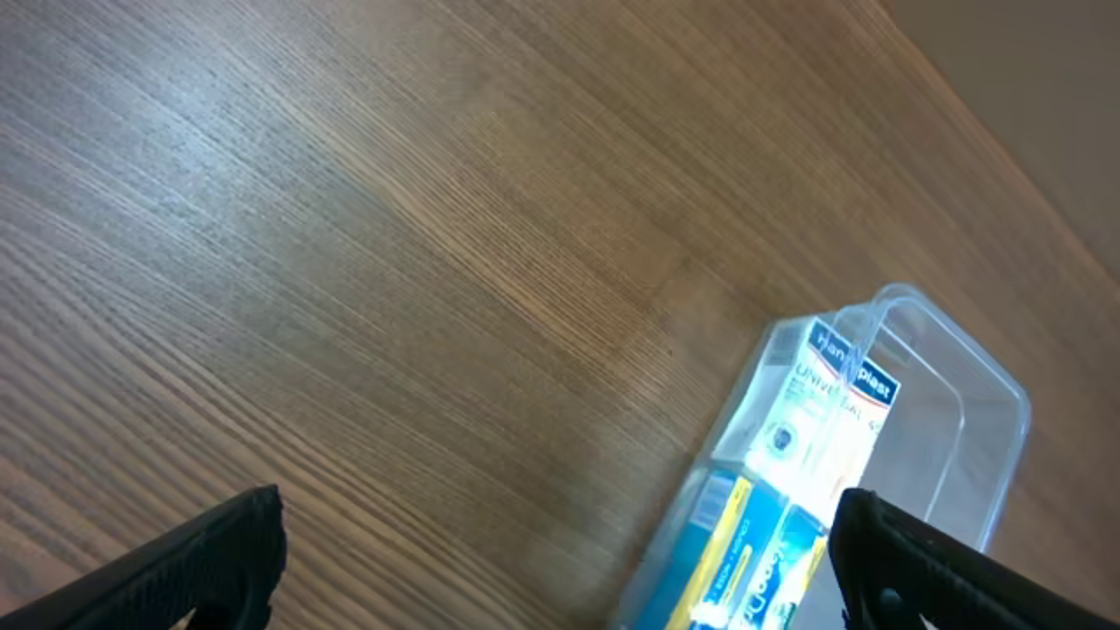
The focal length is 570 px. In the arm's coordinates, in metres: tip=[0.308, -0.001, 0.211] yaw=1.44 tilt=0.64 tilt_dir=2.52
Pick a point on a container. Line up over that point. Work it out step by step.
Container: pixel (893, 350)
Where the gripper would land: (418, 417)
Error right in the image ~ 0.349 m
Error up in the image ~ 0.044 m
Image right, in the arm's axes = (cos(yaw), sin(yaw)) = (cos(1.44), sin(1.44)) = (0.130, 0.991)
Image up, in the arm's axes = (-sin(yaw), cos(yaw)) = (-0.991, 0.130)
Move = error right * image right + error up * image up = 0.349 * (0.130, 0.991) + 0.044 * (-0.991, 0.130) = (0.002, 0.352) m
Goal = tip + move = (0.308, -0.001) + (0.002, 0.352) = (0.310, 0.351) m
Length of the move = sqrt(0.002**2 + 0.352**2) = 0.352 m
Lined up before moving (within 0.02 m)? 0.352 >= 0.02, so no
